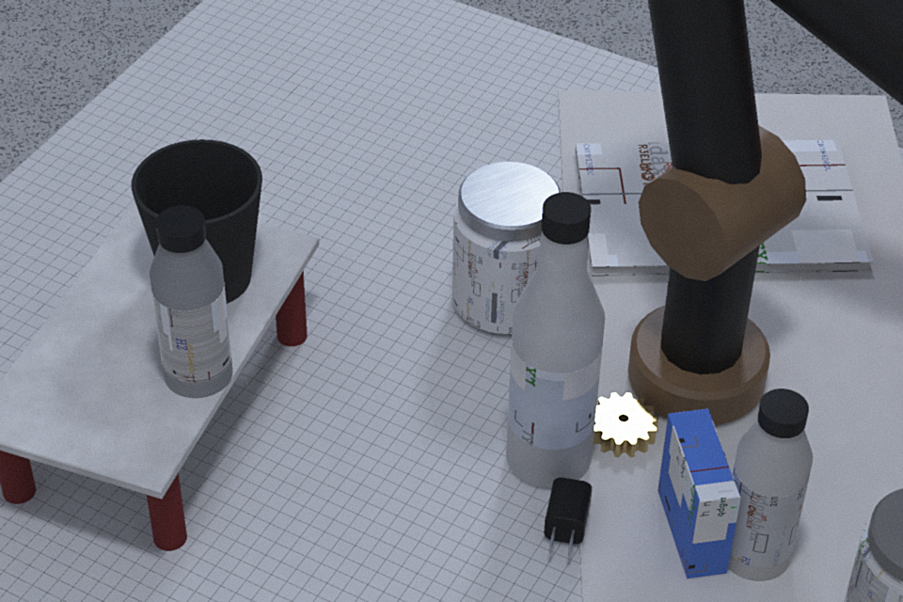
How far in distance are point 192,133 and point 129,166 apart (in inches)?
2.53

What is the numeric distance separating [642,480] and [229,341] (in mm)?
303

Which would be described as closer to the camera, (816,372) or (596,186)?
(816,372)

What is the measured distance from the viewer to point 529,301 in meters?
1.20

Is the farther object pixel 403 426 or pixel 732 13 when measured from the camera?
pixel 403 426

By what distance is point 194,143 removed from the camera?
1.29 metres

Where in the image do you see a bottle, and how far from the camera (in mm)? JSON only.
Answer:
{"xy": [770, 486], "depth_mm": 1172}

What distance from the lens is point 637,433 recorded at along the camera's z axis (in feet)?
4.30

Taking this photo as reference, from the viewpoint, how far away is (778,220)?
1.24 metres

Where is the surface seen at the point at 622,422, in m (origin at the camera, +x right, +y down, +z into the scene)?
(0.120, 0.086, 1.319)

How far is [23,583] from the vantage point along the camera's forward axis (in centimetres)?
123.3

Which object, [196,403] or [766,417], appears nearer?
[766,417]

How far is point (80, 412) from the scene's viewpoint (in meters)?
1.23

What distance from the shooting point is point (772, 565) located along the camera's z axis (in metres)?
1.23

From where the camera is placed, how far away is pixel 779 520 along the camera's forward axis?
119.5 centimetres

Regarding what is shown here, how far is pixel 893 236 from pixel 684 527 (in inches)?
14.90

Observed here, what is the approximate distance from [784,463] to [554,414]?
0.529 feet

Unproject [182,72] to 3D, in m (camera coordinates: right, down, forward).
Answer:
(-0.233, -0.198, 1.628)
